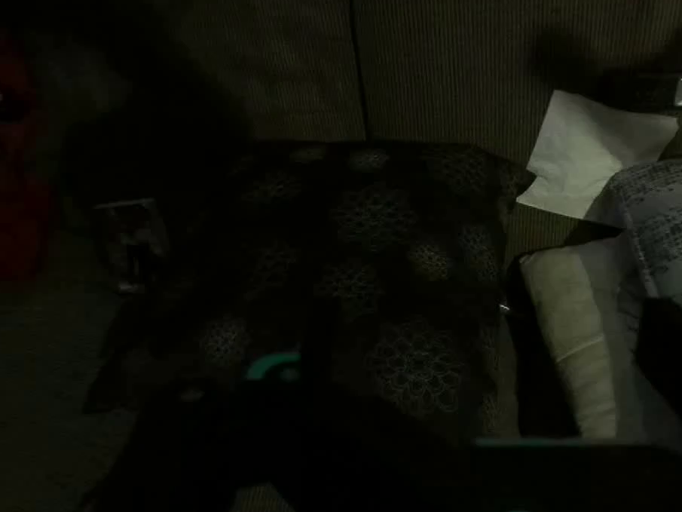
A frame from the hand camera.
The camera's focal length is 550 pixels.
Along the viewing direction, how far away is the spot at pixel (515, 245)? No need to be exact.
About 788 millimeters.
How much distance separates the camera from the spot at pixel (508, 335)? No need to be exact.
That's 791 millimeters.
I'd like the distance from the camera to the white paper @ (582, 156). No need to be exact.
Depth: 705 millimeters.
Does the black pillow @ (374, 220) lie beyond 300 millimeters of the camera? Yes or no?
Yes
